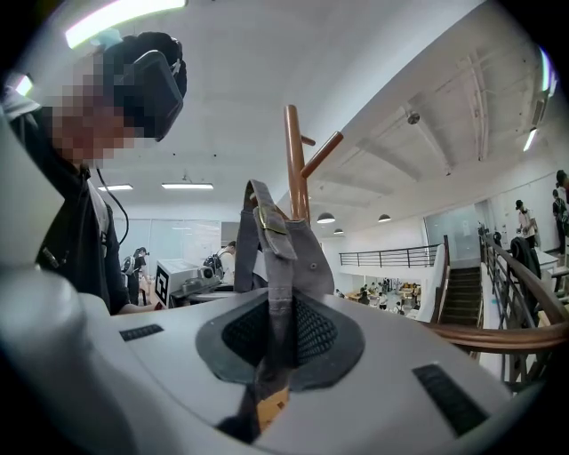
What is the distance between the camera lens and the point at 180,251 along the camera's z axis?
3.18 metres

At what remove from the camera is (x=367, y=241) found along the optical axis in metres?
5.59

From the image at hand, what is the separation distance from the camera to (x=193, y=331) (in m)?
0.04

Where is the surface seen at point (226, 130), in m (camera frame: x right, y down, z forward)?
(-1.157, -1.878, 2.213)

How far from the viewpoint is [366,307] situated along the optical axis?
68 millimetres

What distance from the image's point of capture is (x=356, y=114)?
62.3cm

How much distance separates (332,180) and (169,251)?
5.10 m

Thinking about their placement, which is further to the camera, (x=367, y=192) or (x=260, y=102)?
(x=367, y=192)

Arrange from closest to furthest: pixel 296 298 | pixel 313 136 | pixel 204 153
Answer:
pixel 296 298 < pixel 313 136 < pixel 204 153

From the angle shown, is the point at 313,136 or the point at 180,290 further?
the point at 313,136

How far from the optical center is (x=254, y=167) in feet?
11.08

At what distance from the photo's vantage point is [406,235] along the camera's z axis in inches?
160.57

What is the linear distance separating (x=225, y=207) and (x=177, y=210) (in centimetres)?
147.1

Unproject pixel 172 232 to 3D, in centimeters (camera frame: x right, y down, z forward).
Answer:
(-323.0, 20.5, 319.6)

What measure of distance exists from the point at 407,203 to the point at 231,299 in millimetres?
5887

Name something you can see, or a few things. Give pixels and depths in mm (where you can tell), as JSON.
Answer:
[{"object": "wooden railing", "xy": [497, 333]}, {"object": "cap", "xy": [286, 257], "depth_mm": 95}]

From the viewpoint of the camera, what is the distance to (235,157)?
2.97 meters

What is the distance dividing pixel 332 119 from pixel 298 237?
117.1 centimetres
